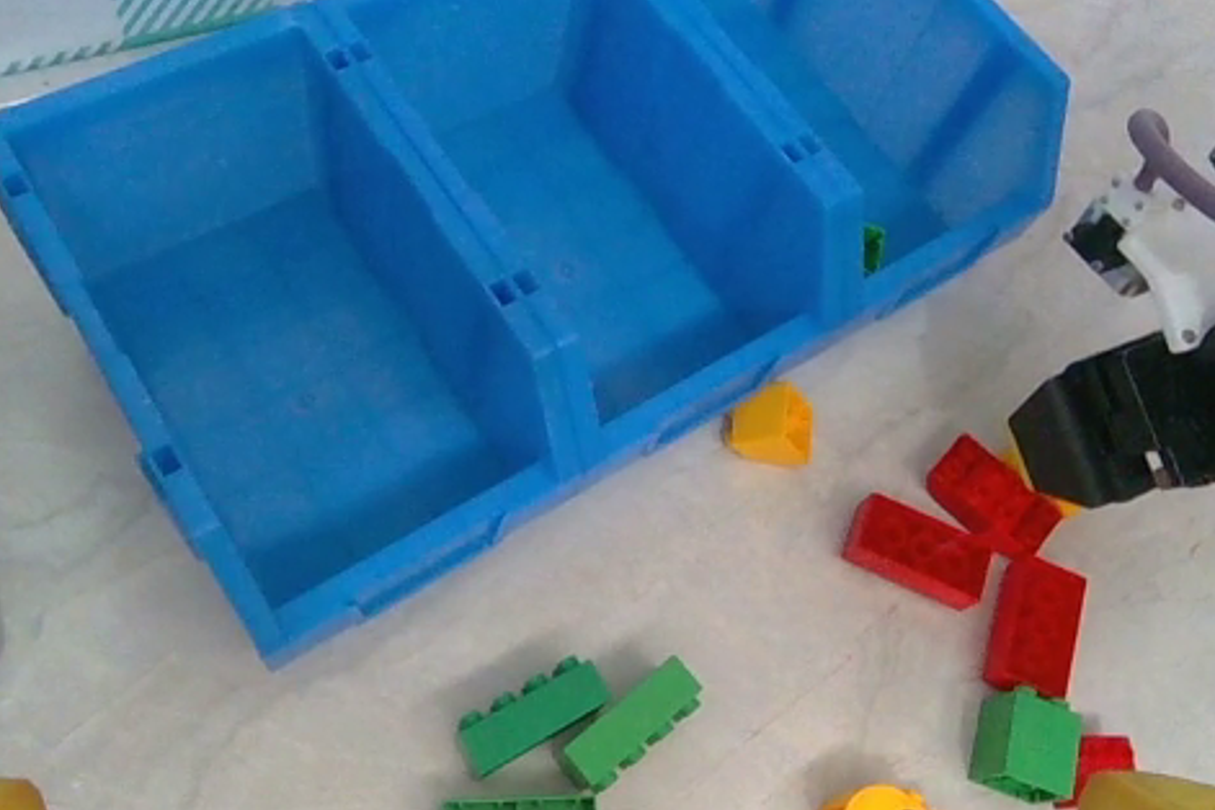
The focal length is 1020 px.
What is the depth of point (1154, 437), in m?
0.408
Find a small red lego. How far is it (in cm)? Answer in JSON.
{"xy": [1033, 635], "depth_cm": 47.2}
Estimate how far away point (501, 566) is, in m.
0.474
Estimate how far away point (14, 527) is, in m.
0.452
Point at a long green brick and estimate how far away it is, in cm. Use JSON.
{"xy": [499, 733], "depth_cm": 41.4}
